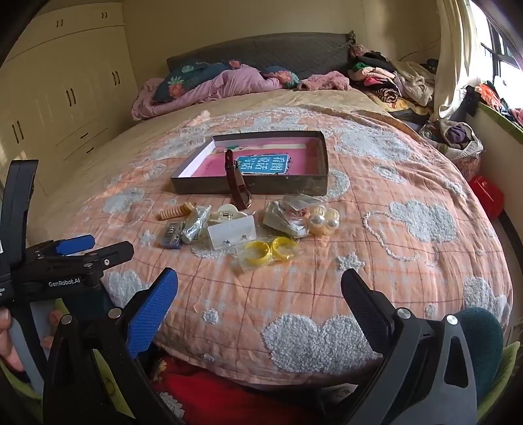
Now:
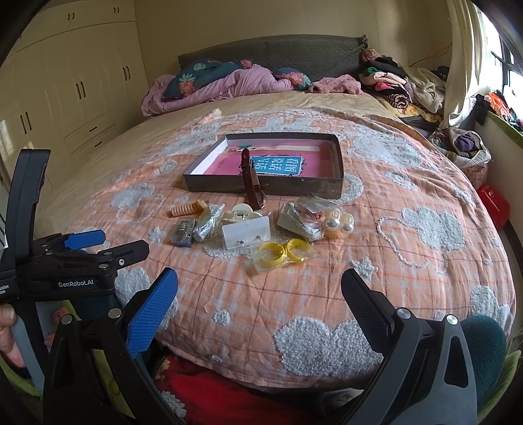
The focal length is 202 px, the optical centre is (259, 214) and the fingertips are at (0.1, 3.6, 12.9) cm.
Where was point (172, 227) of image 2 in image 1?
[161, 230]
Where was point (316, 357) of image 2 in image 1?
[305, 353]
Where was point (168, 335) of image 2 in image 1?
[161, 336]
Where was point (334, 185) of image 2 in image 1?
[320, 182]
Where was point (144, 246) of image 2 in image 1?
[129, 247]
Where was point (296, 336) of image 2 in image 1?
[284, 333]
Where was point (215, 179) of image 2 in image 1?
[203, 181]
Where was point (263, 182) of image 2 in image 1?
[249, 182]
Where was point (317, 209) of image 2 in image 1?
[300, 207]
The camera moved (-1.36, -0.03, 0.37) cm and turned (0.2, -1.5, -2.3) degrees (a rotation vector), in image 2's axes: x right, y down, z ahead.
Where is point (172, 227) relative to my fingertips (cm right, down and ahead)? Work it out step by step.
Match in image 1: (161, 230)
Lens distortion: small
With the camera's turn undone = (161, 230) rotated by (-0.2, 1.5, 2.3) degrees = (167, 227)
Shift in x = 167 - 172 = -5 px, too small to triangulate
Depth ≈ 32.1 cm
Right of the camera ≈ -14.9 cm
Down from the camera ≈ 2.1 cm
From the fingertips = (right, down, depth) - fingertips = (-14.9, 2.1, 32.1) - (0.1, 3.6, 12.9) = (-15.0, -1.5, 19.2) cm
Between the fingers? no
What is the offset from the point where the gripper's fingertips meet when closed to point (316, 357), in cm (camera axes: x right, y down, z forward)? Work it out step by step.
Match in image 1: (305, 353)
Lens distortion: too large to triangulate
Depth ≈ 17.8 cm
Right of the camera ≈ 6.4 cm
Down from the camera ≈ 16.0 cm
From the fingertips = (right, down, depth) - fingertips = (6.4, 16.0, 17.8) - (0.1, 3.6, 12.9) = (6.3, 12.4, 4.9) cm
Between the fingers? no
